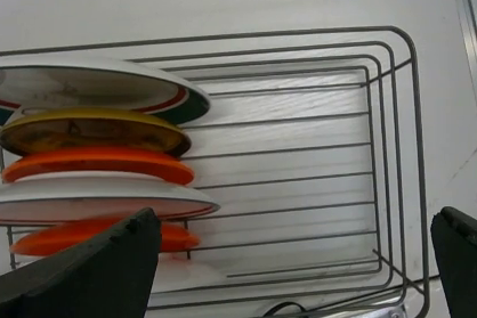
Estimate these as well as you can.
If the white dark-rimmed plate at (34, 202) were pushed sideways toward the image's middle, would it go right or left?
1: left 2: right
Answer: 2: right
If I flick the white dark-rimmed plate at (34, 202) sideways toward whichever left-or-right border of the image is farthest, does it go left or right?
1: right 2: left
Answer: 1: right
